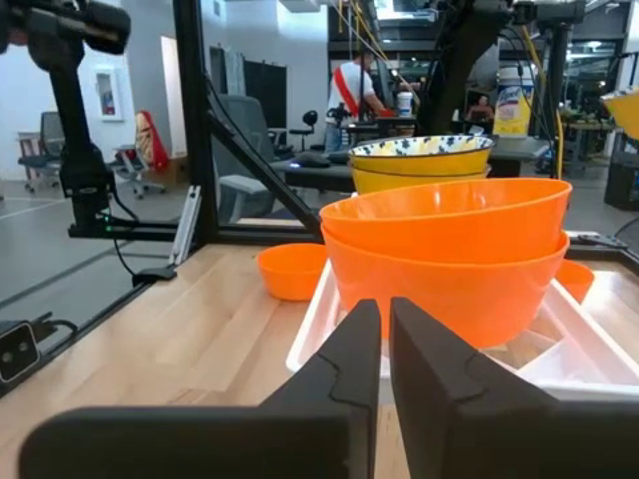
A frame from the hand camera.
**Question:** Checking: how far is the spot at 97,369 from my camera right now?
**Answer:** ~43 centimetres

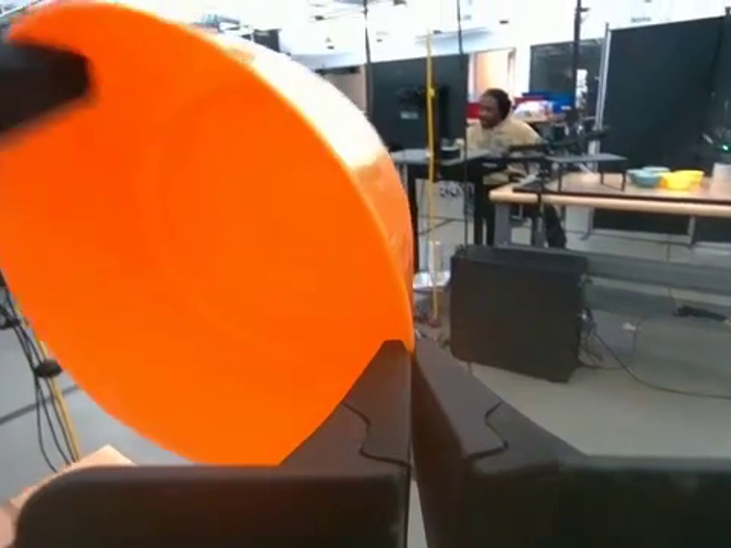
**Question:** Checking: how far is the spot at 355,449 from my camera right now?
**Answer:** ~6 centimetres

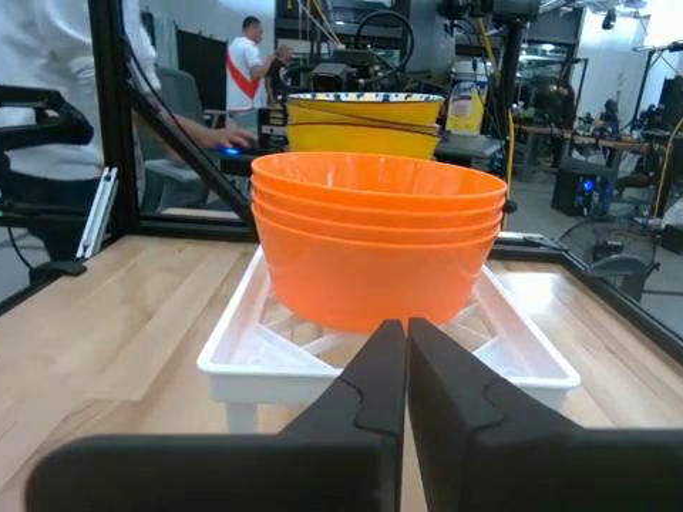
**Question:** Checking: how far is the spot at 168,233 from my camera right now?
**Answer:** ~77 centimetres

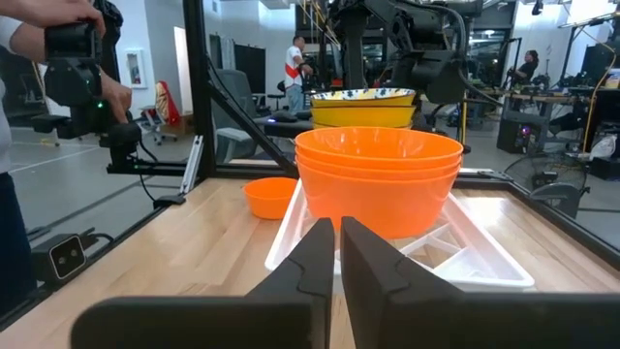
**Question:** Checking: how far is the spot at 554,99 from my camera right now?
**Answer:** ~422 centimetres

